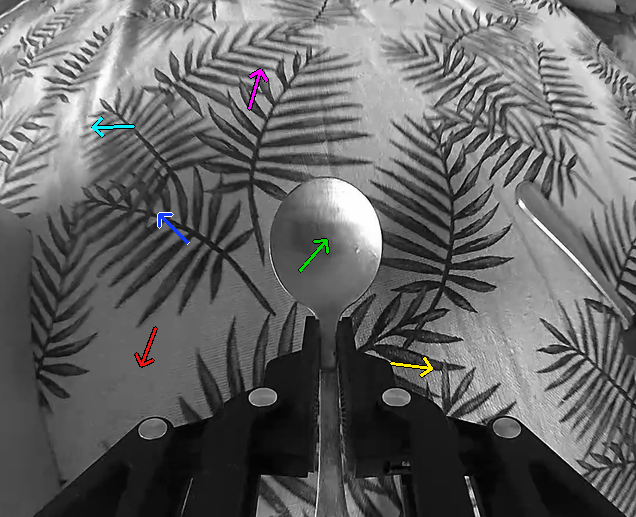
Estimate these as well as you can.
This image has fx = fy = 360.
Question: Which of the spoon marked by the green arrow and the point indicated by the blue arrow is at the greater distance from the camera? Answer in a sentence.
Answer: It's the point indicated by the blue arrow.

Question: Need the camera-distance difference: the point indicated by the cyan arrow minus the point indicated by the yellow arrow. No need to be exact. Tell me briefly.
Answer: Looks like 48 mm.

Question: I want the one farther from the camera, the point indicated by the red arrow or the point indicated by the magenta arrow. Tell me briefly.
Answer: Looks like the point indicated by the magenta arrow.

